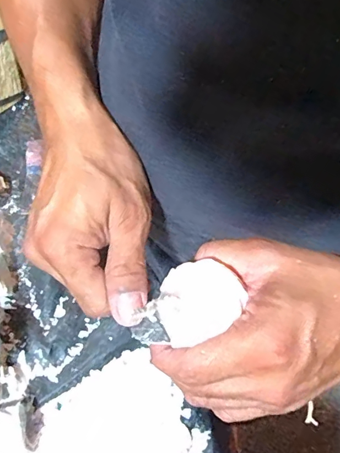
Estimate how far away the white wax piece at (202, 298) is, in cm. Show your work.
Endpoints: (159, 318), (241, 281)
Physical span ≈ 5.4 cm
Apparent span = sqrt((241 - 159)^2 + (318 - 281)^2) = 90 px
Focal length ≈ 430 px
Distance from the camera = focal length * physical span / apparent span = 430 * 5.4 / 90 = 25.8 cm
